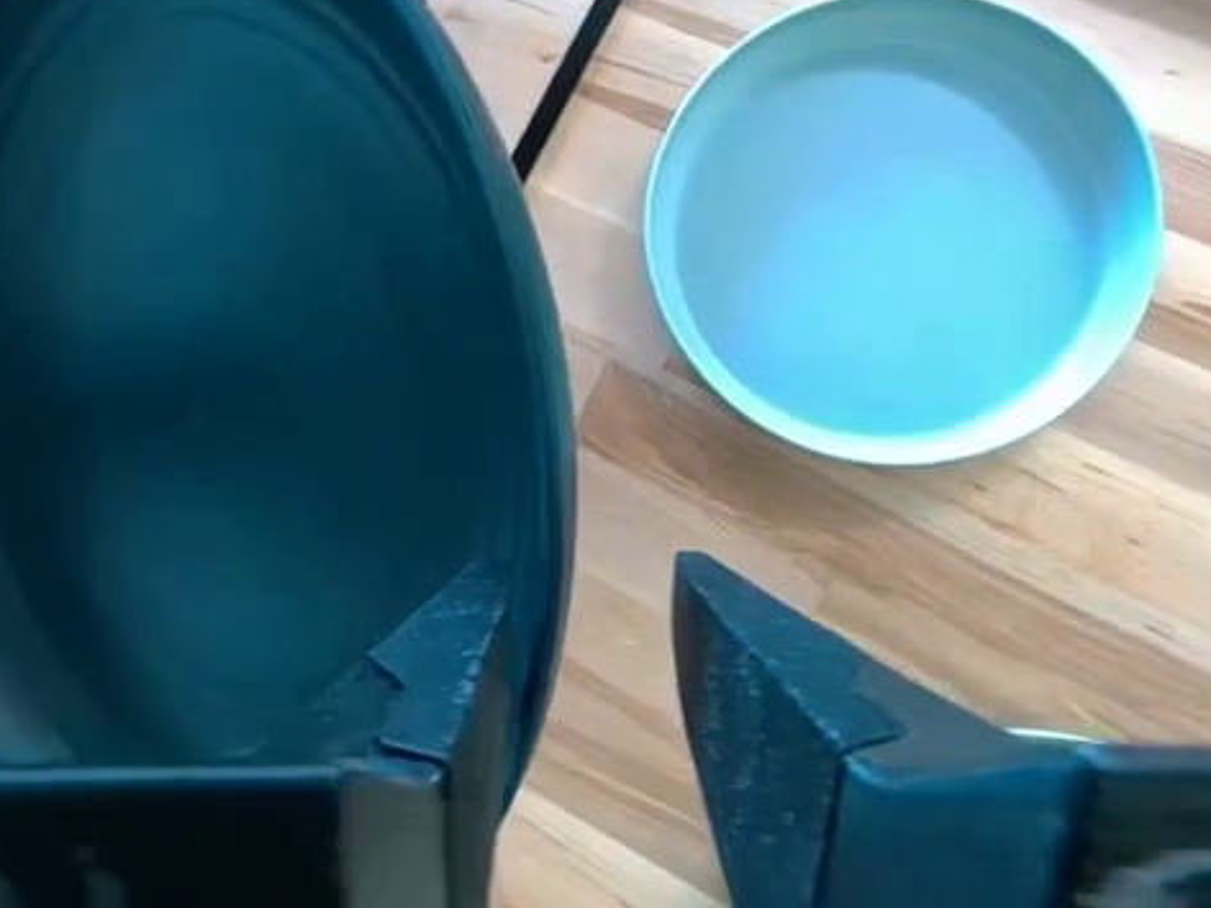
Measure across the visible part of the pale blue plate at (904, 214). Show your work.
Actual span ~ 18.8 cm
Opposite edges: (645, 227), (1160, 227)
Span in the image = 1160 - 645 = 515 px
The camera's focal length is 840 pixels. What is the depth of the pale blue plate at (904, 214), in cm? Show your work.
Depth = focal length * actual span / span in the image = 840 * 18.8 / 515 = 30.7 cm
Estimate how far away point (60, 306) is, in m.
0.19
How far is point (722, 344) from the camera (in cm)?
33.8
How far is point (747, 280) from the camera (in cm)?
34.0
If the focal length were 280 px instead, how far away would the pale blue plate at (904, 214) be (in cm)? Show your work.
Depth = focal length * actual span / span in the image = 280 * 18.8 / 515 = 10.2 cm
